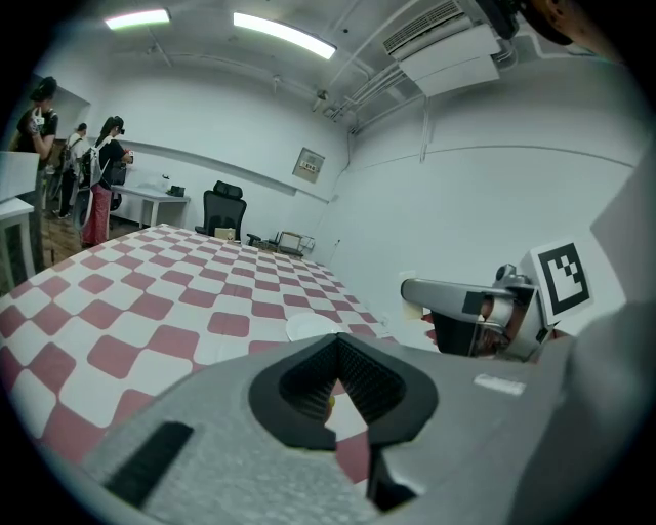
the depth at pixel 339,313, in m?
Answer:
0.501 m
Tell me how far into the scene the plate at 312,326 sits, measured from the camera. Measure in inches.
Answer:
14.8 in
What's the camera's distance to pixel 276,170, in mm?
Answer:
2356 mm
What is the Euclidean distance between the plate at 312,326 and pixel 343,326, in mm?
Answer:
105 mm
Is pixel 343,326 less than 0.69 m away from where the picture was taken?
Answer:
Yes
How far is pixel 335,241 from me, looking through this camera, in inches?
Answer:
97.0 in
